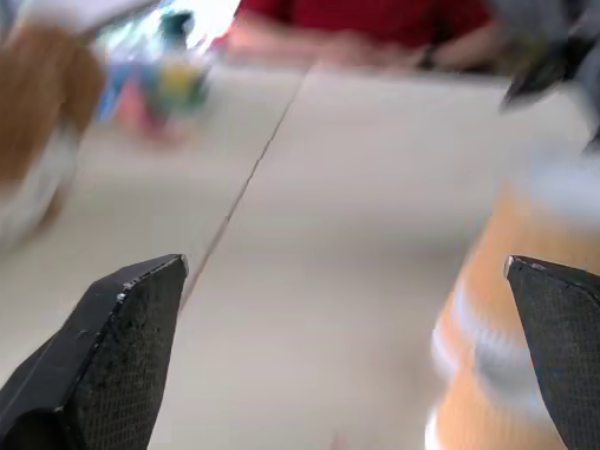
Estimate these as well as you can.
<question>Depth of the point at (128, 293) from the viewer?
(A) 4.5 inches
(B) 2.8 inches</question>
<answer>B</answer>
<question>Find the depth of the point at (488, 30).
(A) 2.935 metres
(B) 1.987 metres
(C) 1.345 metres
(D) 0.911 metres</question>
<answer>D</answer>
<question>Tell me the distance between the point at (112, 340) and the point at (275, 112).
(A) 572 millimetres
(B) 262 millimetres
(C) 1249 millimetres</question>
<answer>A</answer>
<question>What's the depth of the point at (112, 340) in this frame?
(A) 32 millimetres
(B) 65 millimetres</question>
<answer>B</answer>
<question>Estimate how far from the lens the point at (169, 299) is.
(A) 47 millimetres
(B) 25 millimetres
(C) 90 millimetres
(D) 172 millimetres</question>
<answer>C</answer>
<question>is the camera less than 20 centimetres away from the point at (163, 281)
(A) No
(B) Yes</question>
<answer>B</answer>
